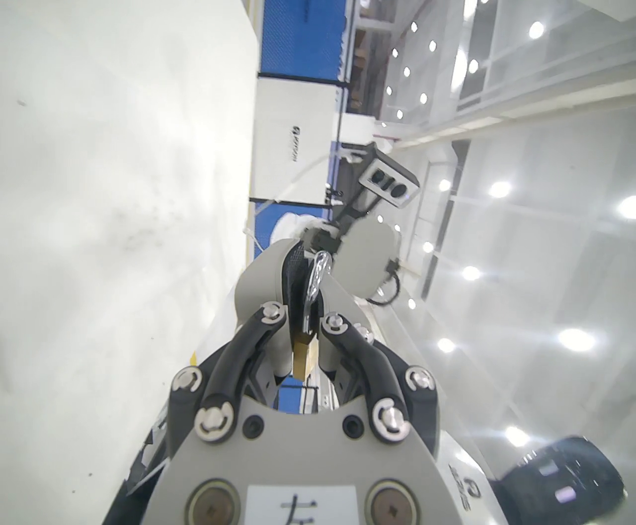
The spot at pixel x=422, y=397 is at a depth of 70 mm.
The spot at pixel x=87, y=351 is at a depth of 174 mm.
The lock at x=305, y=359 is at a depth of 116 mm.
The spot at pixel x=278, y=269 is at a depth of 110 mm.
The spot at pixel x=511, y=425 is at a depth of 3578 mm.
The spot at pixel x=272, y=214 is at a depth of 2967 mm.
